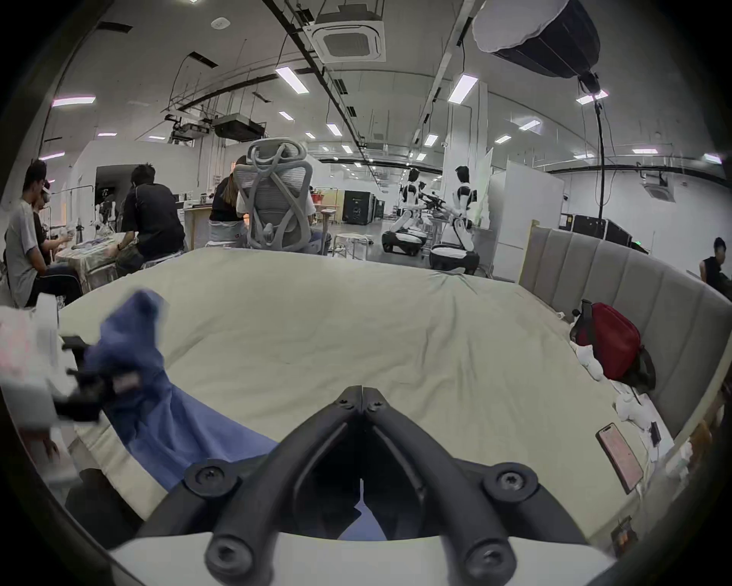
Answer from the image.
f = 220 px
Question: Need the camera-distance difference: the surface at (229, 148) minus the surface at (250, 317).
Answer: about 15.4 feet

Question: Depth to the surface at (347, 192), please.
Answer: about 21.7 feet

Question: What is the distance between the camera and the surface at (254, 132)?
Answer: about 16.3 feet

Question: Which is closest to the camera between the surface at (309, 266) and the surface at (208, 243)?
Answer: the surface at (309, 266)

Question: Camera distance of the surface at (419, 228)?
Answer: about 13.3 feet

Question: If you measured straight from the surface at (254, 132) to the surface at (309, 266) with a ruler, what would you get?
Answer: about 23.3 feet

